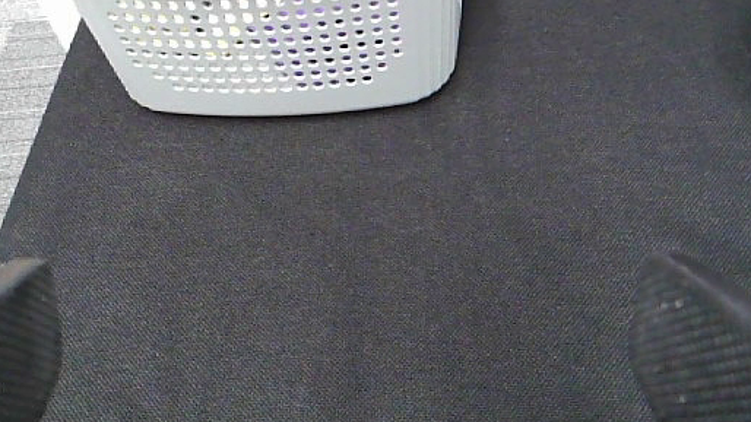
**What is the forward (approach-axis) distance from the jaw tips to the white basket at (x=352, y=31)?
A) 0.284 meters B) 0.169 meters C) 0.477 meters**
A

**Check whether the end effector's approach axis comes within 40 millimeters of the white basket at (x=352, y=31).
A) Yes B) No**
A

